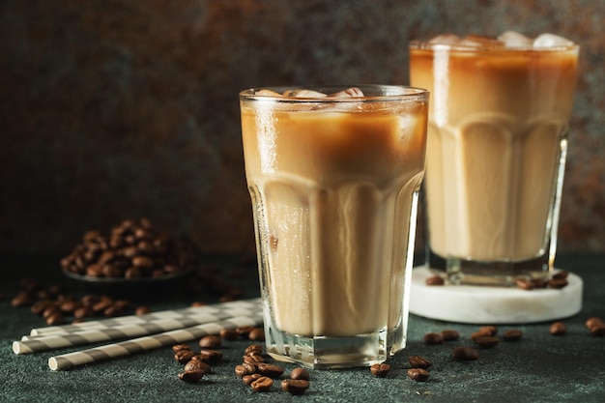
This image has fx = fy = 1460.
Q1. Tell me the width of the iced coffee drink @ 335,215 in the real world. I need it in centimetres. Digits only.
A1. 7.7

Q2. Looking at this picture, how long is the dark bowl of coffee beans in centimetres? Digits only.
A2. 8.1

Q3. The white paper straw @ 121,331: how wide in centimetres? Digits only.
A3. 0.6

